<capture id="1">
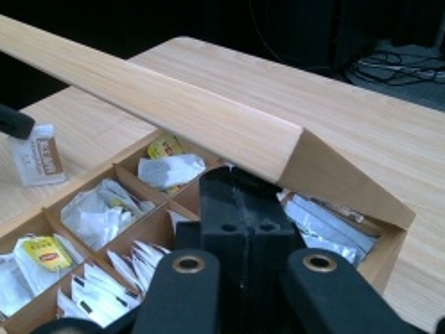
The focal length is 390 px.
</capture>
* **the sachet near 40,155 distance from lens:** 15.9 in
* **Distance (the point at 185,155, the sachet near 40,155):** 6.6 in
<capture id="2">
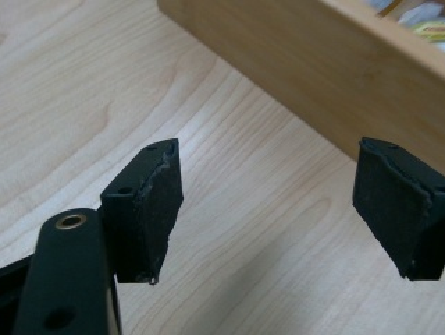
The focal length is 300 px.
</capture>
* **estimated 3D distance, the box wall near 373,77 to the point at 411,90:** 0.6 in
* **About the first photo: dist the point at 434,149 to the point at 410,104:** 3.8 in
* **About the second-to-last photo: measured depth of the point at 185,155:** 14.0 in
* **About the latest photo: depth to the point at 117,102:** 7.3 in
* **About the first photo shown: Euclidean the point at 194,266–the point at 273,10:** 78.4 in
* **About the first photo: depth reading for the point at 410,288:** 12.4 in
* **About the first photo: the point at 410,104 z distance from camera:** 20.5 in
